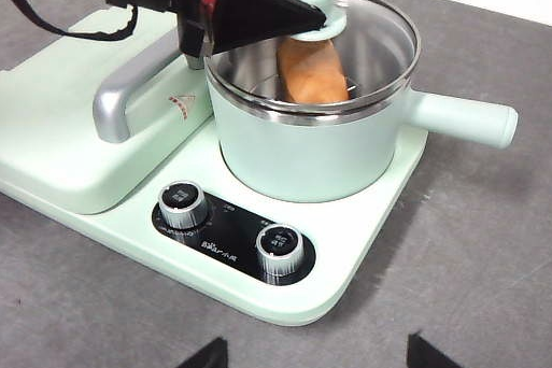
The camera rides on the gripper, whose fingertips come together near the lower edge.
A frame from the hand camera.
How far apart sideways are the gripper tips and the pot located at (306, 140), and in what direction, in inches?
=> 0.3 inches left.
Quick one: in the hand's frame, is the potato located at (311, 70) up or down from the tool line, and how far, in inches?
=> 2.2 inches up.
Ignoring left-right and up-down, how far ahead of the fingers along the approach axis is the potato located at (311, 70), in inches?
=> Roughly 10.7 inches.
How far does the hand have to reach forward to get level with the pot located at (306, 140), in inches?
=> Roughly 9.1 inches.
